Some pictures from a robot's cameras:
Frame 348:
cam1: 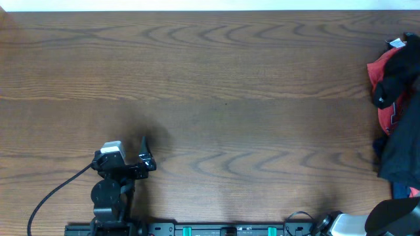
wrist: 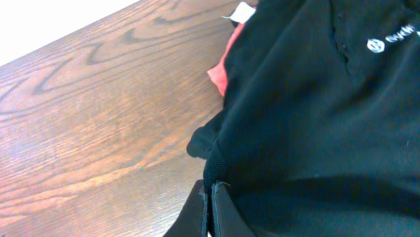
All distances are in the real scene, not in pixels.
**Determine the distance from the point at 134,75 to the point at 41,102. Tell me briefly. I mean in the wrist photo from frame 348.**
Straight line: 21.9 cm.

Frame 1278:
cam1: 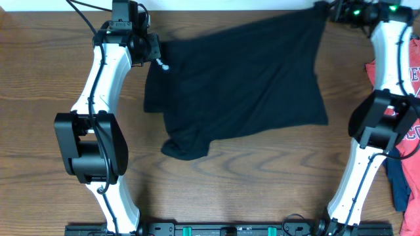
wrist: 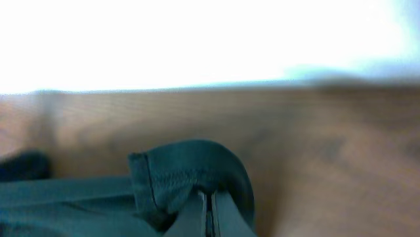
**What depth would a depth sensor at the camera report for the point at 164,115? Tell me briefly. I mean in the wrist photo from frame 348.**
Roughly 39.5 cm.

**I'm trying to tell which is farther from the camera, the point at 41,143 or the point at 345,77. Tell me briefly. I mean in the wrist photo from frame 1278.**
That would be the point at 41,143.

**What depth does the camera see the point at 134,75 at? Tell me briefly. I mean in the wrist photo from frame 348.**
The camera is 42.5 cm from the point at 134,75.

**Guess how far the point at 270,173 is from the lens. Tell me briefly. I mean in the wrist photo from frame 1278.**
Its depth is about 25.1 cm.

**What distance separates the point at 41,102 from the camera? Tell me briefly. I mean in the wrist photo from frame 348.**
Somewhere near 45.0 cm.

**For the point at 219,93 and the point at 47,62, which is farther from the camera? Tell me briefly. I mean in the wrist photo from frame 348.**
The farther one is the point at 47,62.

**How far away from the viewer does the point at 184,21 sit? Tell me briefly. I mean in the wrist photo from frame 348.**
The camera is 43.2 cm from the point at 184,21.

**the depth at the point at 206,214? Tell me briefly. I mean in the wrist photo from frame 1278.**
Its depth is about 6.7 cm.

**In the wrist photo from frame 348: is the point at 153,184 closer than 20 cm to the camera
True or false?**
False.

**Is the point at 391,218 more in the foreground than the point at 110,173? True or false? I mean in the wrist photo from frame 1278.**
True.

